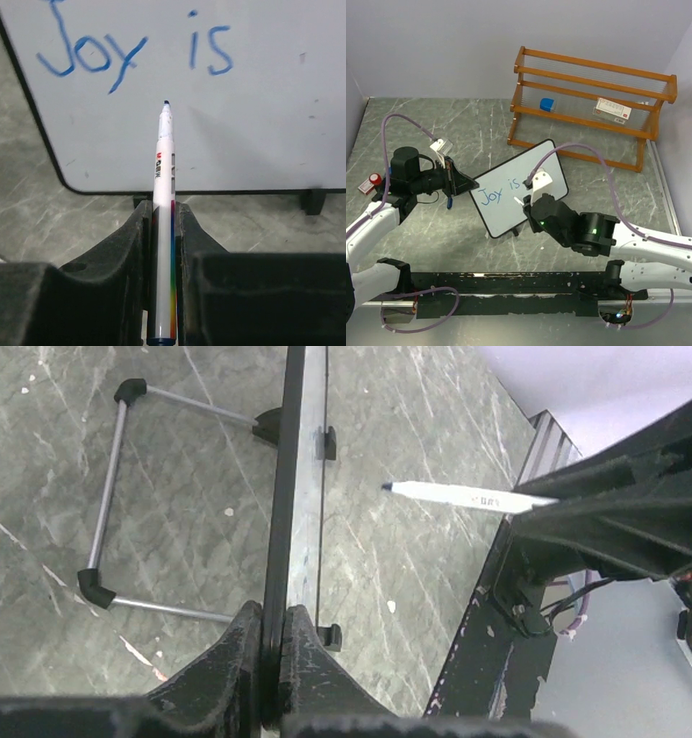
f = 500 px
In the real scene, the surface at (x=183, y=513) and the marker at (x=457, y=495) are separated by 18cm, point to point.
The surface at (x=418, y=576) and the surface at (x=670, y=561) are 23cm apart.
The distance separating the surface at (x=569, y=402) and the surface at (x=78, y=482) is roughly 68cm.
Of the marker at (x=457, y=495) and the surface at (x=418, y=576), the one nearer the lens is the marker at (x=457, y=495).
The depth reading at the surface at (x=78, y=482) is 29cm.
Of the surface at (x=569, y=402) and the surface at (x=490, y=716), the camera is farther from the surface at (x=569, y=402).
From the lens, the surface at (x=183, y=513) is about 32cm away.
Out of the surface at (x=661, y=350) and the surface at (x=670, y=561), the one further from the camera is the surface at (x=661, y=350).
